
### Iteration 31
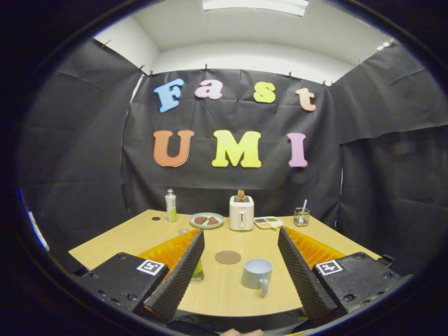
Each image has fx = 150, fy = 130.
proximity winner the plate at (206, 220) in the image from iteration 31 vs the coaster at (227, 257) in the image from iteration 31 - The coaster

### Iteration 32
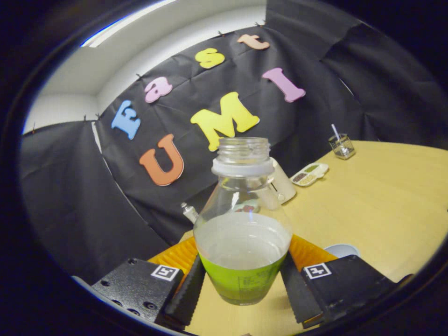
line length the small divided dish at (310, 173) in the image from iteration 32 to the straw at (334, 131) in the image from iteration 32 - 10 inches

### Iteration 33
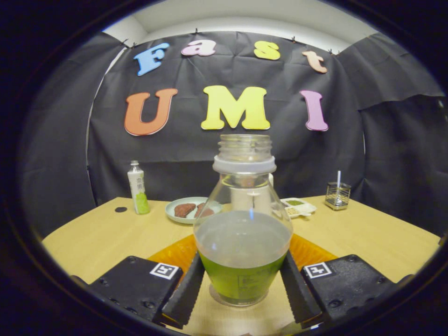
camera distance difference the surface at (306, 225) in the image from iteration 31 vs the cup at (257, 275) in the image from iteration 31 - 17 inches
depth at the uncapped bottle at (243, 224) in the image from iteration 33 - 3 inches
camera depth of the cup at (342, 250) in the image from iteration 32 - 5 inches
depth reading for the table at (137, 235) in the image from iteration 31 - 20 inches
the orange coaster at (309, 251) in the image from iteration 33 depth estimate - 3 inches
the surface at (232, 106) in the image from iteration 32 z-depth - 33 inches
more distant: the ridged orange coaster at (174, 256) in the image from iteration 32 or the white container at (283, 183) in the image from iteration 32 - The white container
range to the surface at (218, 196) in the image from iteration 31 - 40 inches
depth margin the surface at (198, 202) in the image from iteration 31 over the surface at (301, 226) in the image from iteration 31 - 12 inches
